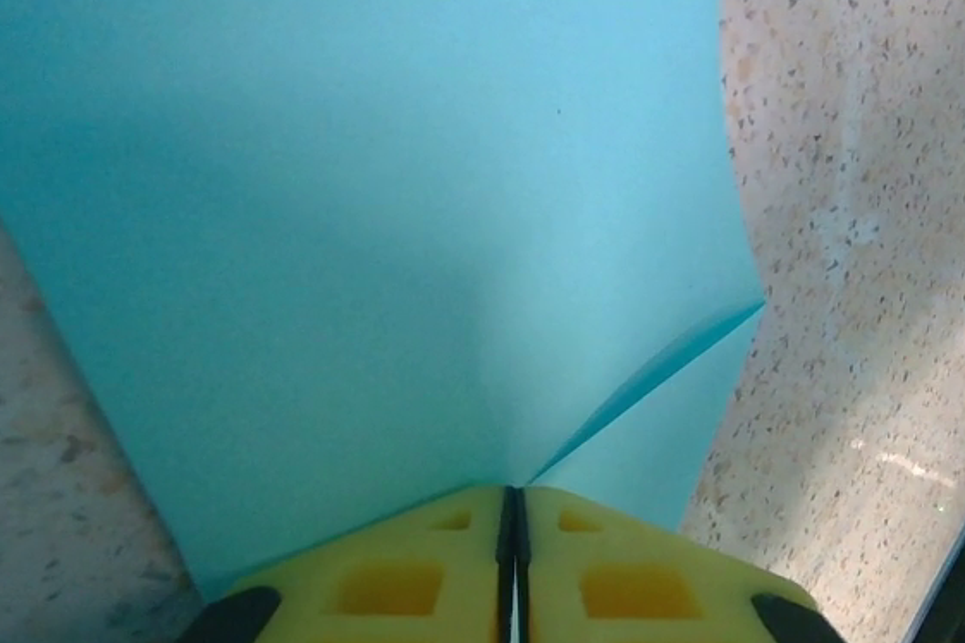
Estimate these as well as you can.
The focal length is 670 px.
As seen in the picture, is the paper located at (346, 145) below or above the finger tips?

The paper located at (346, 145) appears above the finger tips in the picture.

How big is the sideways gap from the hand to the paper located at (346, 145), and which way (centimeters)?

Roughly 1.8 cm left for the paper located at (346, 145).

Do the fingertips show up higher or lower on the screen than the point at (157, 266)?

The fingertips are lower in the shot.

